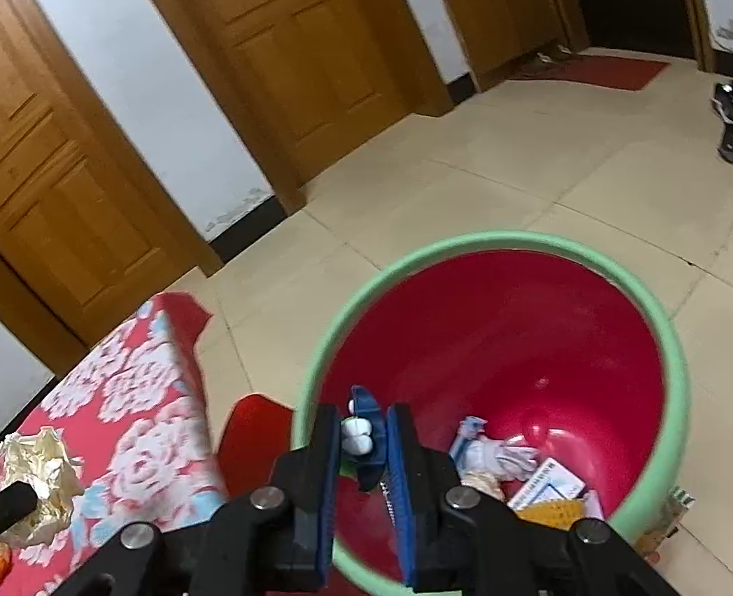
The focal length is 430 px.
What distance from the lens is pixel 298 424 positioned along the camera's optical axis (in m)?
0.278

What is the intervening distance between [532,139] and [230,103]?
46.45 inches

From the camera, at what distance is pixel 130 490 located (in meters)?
0.255

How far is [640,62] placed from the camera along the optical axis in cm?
160.2

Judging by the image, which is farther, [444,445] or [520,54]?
[520,54]

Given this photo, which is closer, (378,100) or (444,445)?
(444,445)

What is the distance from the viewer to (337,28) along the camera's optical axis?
177.9 centimetres

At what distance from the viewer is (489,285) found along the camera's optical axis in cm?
31.7

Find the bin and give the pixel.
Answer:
(667, 340)

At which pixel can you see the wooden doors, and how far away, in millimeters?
[31,158], 1388 millimeters

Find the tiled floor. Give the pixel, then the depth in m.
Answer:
(499,172), 1.386 m

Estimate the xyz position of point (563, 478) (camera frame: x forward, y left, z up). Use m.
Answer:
(0.348, -0.186, -0.169)

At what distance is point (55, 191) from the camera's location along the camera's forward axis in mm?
1510

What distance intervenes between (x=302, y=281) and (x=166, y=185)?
28.25 inches

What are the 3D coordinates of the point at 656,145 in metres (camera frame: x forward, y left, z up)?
(1.125, -0.964, 0.513)

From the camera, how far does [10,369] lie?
1.485 m

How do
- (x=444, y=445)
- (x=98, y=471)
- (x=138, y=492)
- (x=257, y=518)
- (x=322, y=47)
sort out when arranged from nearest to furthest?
(x=257, y=518) → (x=138, y=492) → (x=98, y=471) → (x=444, y=445) → (x=322, y=47)

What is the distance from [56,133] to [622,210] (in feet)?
6.956

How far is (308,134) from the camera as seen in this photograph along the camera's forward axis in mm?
1953

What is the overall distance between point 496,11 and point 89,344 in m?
2.736
